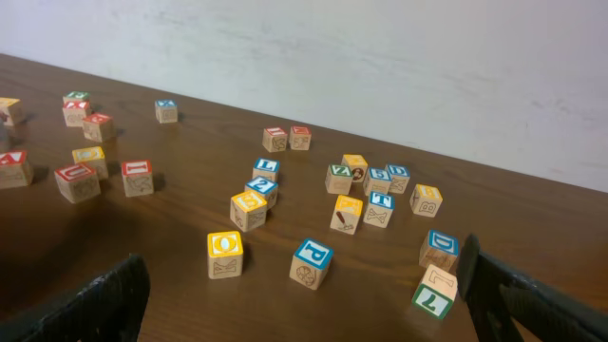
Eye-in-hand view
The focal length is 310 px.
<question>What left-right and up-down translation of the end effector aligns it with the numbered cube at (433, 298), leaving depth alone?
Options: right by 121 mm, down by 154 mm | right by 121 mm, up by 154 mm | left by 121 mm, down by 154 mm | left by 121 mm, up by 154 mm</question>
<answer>right by 121 mm, down by 154 mm</answer>
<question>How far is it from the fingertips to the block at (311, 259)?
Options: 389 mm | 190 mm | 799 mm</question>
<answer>190 mm</answer>
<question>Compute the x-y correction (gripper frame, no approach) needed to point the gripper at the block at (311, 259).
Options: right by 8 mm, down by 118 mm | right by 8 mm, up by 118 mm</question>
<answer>right by 8 mm, down by 118 mm</answer>
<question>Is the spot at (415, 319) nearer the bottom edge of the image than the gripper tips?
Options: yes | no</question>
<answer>yes</answer>
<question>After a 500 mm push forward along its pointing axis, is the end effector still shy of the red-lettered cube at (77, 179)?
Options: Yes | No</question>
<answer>No</answer>
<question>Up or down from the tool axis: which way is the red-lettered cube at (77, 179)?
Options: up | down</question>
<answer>down</answer>
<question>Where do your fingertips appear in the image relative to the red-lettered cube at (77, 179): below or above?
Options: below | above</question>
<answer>below</answer>
